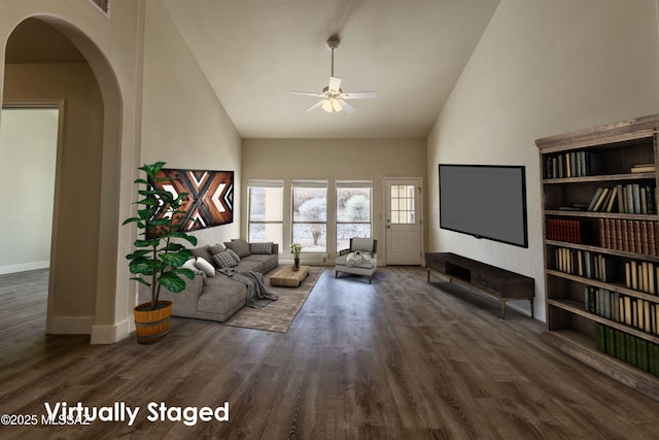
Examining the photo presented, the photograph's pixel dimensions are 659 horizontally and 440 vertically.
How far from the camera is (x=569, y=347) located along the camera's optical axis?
223 cm

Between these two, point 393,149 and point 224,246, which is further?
point 393,149

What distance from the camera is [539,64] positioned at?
295cm

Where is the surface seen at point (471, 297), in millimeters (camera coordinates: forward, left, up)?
(3836, -2126, -1160)

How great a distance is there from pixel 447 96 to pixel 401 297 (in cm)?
414

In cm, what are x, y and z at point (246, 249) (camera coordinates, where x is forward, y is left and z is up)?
(562, 182, -66)

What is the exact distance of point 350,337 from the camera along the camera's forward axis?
2562mm

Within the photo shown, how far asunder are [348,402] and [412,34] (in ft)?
15.4

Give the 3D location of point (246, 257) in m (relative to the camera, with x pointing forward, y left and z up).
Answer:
(5.53, 1.79, -0.80)

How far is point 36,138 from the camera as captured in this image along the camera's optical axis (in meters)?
5.36

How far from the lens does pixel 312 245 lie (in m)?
6.64

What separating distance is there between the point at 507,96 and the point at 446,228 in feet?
7.01

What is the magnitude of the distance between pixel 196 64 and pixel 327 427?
5.31 meters

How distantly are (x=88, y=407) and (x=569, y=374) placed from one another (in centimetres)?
336

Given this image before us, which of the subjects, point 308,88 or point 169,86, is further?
point 308,88

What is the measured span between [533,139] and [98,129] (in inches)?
189

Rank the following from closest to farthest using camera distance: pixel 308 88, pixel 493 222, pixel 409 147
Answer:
1. pixel 493 222
2. pixel 308 88
3. pixel 409 147

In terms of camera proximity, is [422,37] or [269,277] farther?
[269,277]

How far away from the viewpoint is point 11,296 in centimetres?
361

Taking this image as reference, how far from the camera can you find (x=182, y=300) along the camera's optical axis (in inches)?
119

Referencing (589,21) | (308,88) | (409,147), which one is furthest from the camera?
(409,147)

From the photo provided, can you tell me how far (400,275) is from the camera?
17.5 ft

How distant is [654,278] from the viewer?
1.75 meters
